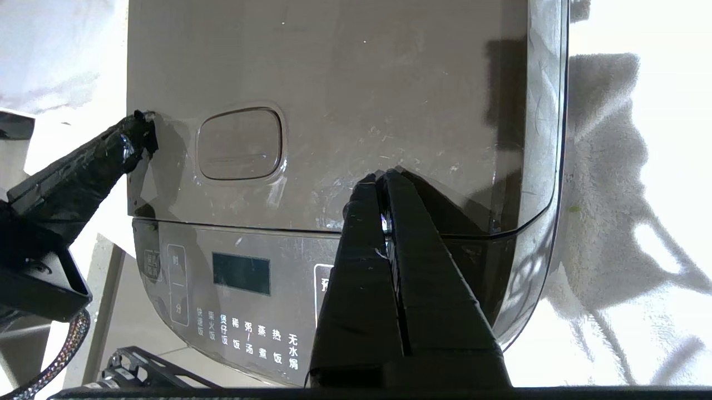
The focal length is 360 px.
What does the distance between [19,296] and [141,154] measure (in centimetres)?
9.2

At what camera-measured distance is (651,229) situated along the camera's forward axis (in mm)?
209

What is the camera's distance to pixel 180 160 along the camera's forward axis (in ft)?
0.682

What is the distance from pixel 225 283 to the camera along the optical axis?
0.612 ft

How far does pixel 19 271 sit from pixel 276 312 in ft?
0.407

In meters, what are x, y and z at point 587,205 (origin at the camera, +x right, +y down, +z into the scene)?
(0.147, 0.003, 0.228)

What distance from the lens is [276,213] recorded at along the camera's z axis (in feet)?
0.545

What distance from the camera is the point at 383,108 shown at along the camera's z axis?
0.136m

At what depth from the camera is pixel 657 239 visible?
20.8 centimetres

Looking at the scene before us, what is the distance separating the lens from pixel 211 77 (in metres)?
0.191

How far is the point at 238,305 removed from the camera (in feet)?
0.592

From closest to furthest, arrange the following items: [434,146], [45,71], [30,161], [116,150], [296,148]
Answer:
[434,146]
[296,148]
[116,150]
[45,71]
[30,161]

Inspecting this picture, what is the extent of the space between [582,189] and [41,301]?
31.1cm

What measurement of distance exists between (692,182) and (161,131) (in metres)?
0.312

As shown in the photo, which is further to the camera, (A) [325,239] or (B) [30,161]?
(B) [30,161]

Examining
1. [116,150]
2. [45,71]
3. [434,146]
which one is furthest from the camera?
[45,71]

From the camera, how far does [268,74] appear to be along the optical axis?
0.168 meters

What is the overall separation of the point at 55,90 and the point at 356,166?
2.285 feet

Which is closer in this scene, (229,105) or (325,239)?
(325,239)

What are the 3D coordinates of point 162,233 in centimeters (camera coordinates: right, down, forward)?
(-12.0, 2.0, 21.9)

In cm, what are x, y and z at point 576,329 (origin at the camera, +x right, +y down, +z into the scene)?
(14.1, 8.3, 22.9)

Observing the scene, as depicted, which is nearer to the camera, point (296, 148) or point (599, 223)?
point (296, 148)

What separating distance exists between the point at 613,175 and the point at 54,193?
0.314 meters
